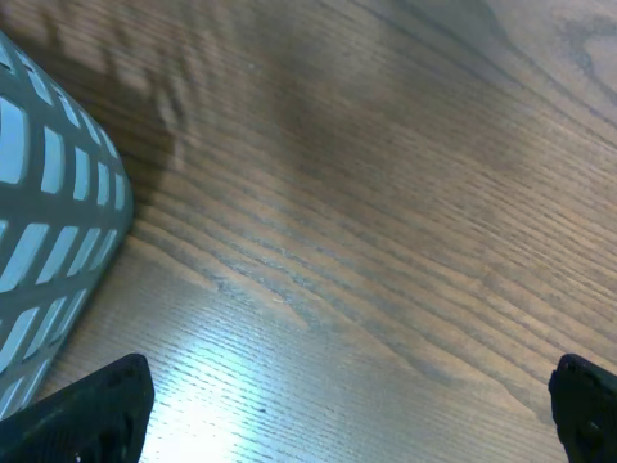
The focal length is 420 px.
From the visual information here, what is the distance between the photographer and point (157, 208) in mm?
258

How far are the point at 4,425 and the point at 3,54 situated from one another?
0.103 meters

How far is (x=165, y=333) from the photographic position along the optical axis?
255 mm

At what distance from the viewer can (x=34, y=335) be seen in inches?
6.87

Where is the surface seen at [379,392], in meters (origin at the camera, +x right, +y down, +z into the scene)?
(0.045, 0.100, 0.256)

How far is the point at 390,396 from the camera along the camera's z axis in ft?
0.840

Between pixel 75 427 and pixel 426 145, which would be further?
pixel 426 145

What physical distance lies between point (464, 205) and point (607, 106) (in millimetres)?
126

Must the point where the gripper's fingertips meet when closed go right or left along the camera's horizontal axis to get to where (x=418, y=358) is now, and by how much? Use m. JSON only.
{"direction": "right", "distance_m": 0.061}

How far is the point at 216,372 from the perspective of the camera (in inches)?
10.02

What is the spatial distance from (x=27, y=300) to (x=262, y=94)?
16.8 cm

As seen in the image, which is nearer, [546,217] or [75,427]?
[75,427]

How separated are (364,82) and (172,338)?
19.6 centimetres

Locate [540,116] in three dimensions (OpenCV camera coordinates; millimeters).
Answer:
(156, -78, 266)

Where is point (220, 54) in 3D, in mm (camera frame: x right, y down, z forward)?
(-53, -109, 263)

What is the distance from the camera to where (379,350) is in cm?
25.7

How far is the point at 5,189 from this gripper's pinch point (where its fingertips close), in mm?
101

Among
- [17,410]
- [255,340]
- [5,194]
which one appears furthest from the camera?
[255,340]

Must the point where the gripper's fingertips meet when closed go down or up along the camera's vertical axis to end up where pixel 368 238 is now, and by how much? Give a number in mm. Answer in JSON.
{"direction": "up", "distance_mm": 30}

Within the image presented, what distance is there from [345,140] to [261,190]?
0.061 meters

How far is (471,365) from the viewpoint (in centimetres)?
25.8

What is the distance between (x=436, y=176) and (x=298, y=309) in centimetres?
12.1

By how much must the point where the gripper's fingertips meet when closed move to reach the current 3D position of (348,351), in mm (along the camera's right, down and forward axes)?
(17, 40, 162)

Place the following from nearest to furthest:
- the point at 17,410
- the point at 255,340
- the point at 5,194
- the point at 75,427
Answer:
the point at 75,427
the point at 5,194
the point at 17,410
the point at 255,340

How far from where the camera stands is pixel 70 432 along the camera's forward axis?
0.255ft

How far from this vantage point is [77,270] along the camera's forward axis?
184 mm
